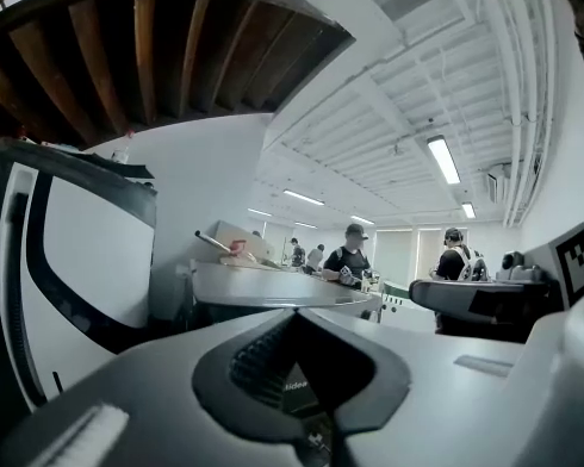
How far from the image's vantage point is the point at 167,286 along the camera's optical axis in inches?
56.90

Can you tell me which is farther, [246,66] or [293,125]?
[293,125]

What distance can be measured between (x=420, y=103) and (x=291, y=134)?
1.810 m

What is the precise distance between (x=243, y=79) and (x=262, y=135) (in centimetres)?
76.7

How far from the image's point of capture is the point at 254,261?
121.7 centimetres

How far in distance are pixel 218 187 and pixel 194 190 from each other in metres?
0.239

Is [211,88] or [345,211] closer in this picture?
[211,88]

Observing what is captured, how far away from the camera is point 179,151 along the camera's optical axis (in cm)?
142.0

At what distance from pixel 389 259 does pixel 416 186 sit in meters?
2.989

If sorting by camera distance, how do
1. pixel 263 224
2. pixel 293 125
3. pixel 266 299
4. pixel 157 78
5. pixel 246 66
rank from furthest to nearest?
pixel 263 224 > pixel 293 125 > pixel 246 66 > pixel 157 78 > pixel 266 299

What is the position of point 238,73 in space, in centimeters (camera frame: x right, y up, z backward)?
(-44.9, 131.4, -114.3)

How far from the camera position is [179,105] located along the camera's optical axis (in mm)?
1150

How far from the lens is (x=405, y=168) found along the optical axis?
9.404ft

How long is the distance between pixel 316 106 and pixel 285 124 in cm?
50.8

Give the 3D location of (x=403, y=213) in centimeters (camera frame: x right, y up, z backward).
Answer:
(351.1, 59.4, -510.0)

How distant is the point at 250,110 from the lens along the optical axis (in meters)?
1.744

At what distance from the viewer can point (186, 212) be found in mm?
1530

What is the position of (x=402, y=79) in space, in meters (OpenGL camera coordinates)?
(1.092, 1.527, -1.257)

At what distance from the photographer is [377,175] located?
340.2 cm

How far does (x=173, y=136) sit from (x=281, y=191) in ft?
11.842

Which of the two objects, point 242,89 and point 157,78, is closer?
point 157,78

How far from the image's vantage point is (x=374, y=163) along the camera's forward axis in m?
2.993

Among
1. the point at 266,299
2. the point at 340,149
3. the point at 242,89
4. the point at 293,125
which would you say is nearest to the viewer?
the point at 266,299
